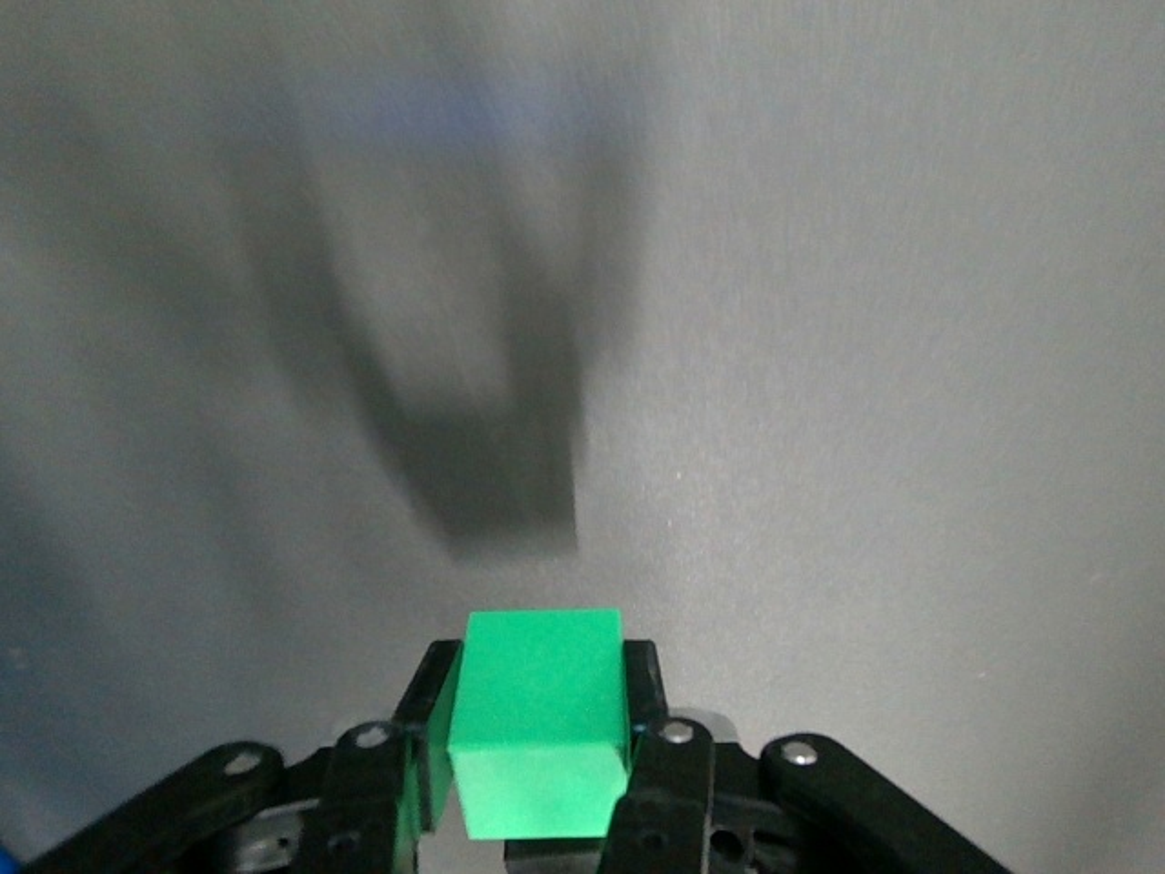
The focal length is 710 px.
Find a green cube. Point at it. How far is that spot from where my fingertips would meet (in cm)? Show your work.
Where the fingertips would meet: at (543, 711), depth ~ 16.4 cm
Green cube: at (539, 709), depth ~ 13.7 cm
Ahead = object depth - fingertip depth = 13.7 - 16.4 = -2.7 cm
Right of the fingertips ~ 0.1 cm
Down from the fingertips ~ -1.1 cm
Total distance = sqrt(ahead**2 + right**2 + down**2) = sqrt((-2.7)**2 + 0.1**2 + (-1.1)**2) = 2.9 cm
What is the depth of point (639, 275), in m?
0.156
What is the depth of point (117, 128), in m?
0.137
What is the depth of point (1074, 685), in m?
0.235
